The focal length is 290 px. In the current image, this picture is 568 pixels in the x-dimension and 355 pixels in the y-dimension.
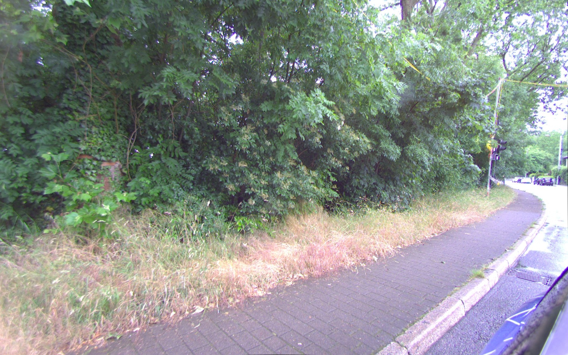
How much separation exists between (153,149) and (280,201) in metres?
2.18

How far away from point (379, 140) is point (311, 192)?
2.30 m

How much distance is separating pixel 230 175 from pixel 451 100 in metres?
5.99

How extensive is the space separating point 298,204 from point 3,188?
462cm

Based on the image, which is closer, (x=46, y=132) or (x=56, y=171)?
(x=46, y=132)

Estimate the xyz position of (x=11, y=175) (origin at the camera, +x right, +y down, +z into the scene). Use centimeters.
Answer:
(-295, 2, 323)

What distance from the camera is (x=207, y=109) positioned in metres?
4.73

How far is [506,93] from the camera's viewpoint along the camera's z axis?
596 inches

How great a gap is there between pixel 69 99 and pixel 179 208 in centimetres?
195

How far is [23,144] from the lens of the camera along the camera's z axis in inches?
133

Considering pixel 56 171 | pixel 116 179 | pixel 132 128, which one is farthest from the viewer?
pixel 132 128

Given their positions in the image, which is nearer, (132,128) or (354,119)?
(132,128)

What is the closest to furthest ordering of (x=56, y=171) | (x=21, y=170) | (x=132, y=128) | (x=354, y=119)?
(x=21, y=170) → (x=56, y=171) → (x=132, y=128) → (x=354, y=119)

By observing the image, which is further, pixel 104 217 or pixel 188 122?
pixel 188 122

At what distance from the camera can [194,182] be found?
4946mm

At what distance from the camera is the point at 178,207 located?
420cm

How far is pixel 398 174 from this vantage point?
29.2 feet

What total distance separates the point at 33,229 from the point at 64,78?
1868 millimetres

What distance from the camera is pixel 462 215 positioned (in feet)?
28.9

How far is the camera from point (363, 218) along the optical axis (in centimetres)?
704

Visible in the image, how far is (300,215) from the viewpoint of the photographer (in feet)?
20.5

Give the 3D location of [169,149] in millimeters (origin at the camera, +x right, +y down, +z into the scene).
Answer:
(-1724, -368, 4561)

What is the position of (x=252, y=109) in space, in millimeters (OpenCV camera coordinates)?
(-433, -965, 4575)
